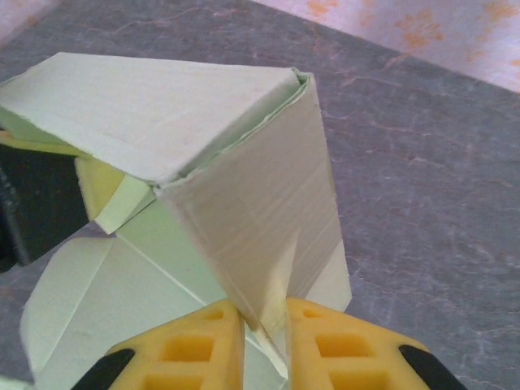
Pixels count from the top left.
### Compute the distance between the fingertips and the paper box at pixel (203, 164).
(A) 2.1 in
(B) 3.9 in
(A)

